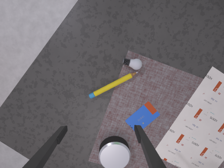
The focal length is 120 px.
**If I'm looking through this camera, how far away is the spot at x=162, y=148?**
342 mm.

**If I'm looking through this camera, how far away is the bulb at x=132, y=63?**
276 mm.

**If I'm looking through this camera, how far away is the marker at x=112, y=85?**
293 mm.

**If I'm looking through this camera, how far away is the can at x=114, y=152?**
299 mm.

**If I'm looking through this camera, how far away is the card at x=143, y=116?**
323 mm.

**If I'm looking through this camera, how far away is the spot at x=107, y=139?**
316 mm.

